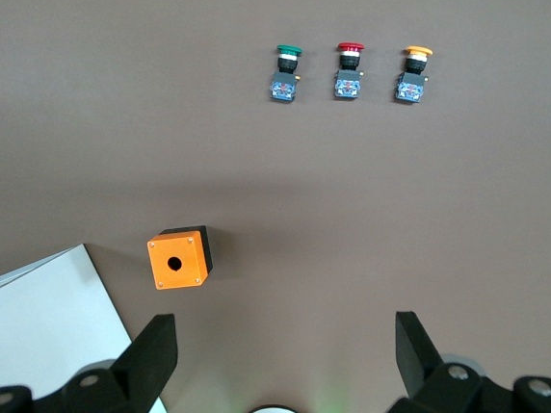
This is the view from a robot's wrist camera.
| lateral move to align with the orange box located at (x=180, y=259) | left 7.2 inches |
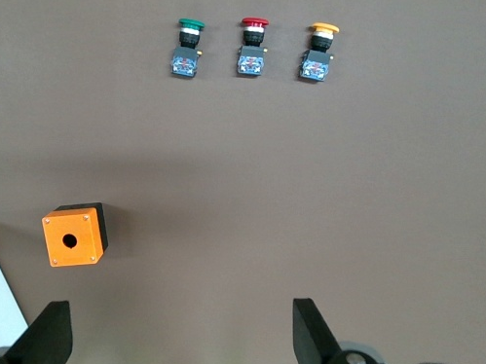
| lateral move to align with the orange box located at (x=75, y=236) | left 7.0 inches |
